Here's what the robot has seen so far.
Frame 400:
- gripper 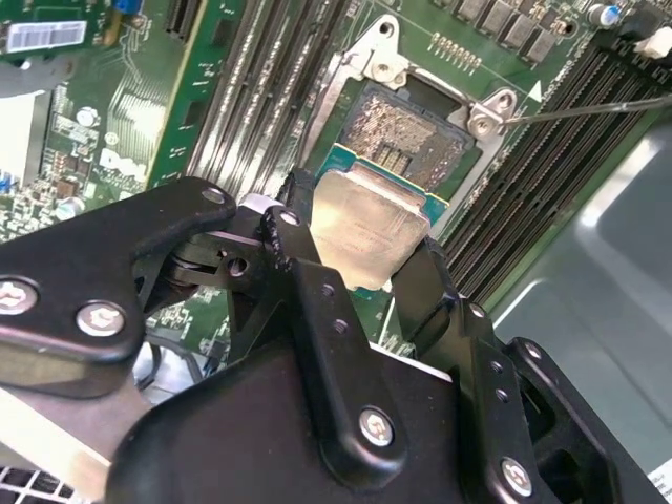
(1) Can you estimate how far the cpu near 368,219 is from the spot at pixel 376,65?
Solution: Taking depth into account, the spot at pixel 376,65 and the cpu near 368,219 are 0.061m apart.
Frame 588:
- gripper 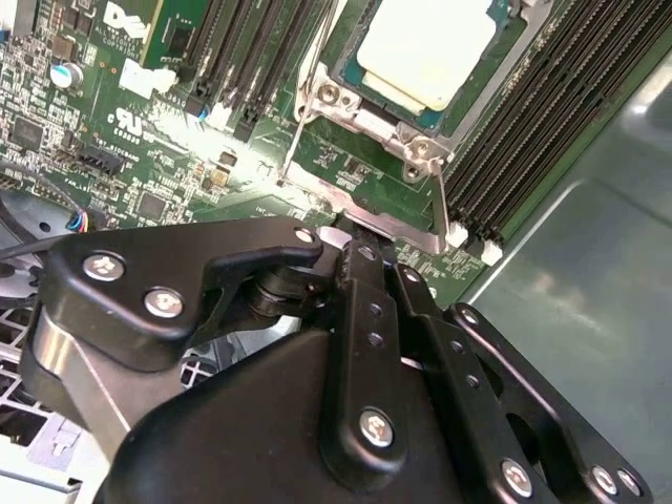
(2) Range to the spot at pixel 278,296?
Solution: Looking through the camera, the spot at pixel 278,296 is about 0.110m away.
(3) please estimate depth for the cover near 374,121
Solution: The depth at the cover near 374,121 is 0.174m.
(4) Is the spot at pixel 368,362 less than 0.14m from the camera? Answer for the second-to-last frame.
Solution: Yes.
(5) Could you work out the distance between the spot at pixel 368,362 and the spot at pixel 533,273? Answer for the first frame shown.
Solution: The spot at pixel 368,362 and the spot at pixel 533,273 sit about 0.163m from each other.
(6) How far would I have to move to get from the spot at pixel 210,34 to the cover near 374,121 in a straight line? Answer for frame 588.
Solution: Between the spot at pixel 210,34 and the cover near 374,121, the distance is 0.072m.
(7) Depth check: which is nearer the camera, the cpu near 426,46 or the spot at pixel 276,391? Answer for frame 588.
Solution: Looking at the cpu near 426,46 and the spot at pixel 276,391, the camera sits closer to the spot at pixel 276,391.
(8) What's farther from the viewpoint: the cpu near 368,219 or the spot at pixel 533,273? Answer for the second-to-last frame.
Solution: In terms of distance to the camera, between the cpu near 368,219 and the spot at pixel 533,273 the larger belongs to the spot at pixel 533,273.
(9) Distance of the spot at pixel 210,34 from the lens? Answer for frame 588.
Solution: The distance from the camera to the spot at pixel 210,34 is 0.159m.
